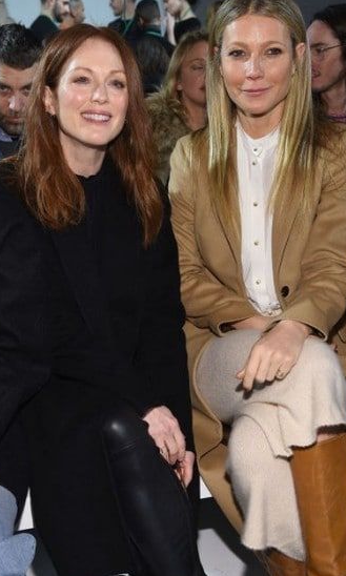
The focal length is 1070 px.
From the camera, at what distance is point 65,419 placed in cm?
239

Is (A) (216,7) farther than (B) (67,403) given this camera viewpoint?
Yes

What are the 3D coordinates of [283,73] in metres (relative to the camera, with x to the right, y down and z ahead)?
(0.28, -0.55, 2.73)

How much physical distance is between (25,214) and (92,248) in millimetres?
337

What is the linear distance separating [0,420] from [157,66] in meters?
3.19

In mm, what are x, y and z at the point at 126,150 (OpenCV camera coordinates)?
(-117, -346, 2694)

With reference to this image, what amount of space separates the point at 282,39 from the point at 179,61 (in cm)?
160

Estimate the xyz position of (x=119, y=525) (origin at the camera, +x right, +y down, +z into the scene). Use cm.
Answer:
(-12, 52, 237)

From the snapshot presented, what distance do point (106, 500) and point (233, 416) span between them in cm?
40

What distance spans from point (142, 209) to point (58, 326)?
379 mm

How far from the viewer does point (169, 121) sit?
3984 mm

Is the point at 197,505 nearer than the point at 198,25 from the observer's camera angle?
Yes

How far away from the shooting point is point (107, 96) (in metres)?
2.56

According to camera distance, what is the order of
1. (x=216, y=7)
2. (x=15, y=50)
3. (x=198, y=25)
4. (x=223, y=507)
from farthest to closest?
1. (x=198, y=25)
2. (x=216, y=7)
3. (x=15, y=50)
4. (x=223, y=507)

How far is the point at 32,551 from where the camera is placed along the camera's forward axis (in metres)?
2.01

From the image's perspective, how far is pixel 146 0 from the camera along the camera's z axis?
5477 millimetres

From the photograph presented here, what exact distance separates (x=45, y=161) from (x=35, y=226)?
182mm

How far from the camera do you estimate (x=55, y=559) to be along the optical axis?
237 centimetres

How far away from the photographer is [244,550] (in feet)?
10.4

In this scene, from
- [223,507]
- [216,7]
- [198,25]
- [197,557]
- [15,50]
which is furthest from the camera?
[198,25]

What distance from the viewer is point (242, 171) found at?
110 inches

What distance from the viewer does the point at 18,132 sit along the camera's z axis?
3807 millimetres

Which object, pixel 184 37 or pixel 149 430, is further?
pixel 184 37
